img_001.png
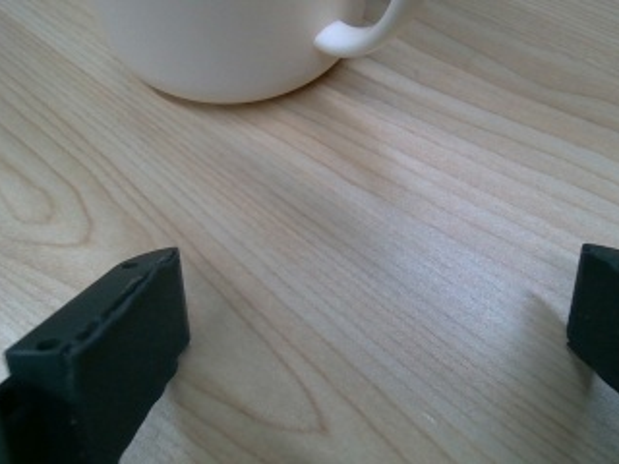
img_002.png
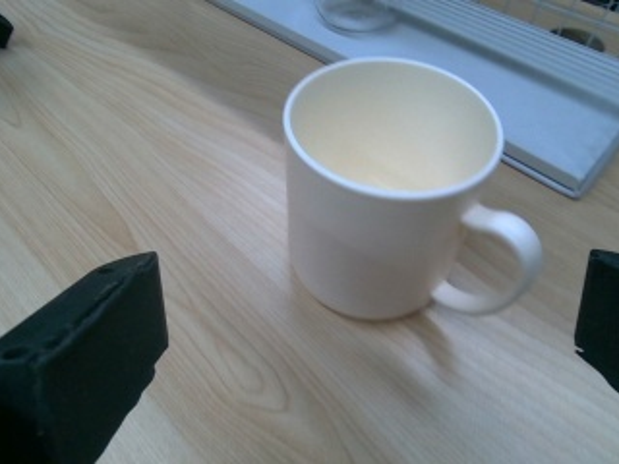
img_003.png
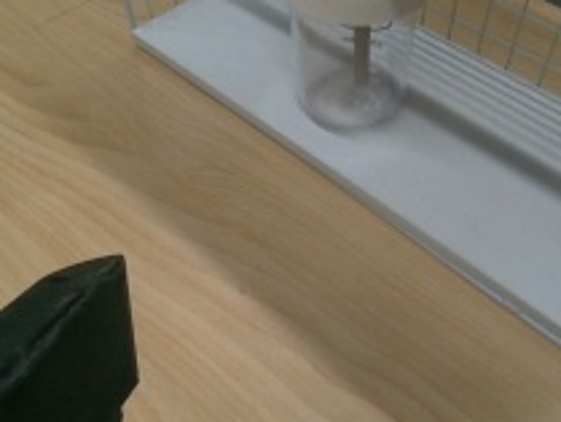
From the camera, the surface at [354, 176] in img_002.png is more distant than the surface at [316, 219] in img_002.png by 5.8 centimetres.
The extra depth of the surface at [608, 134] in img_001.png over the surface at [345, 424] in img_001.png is 3.1 centimetres.
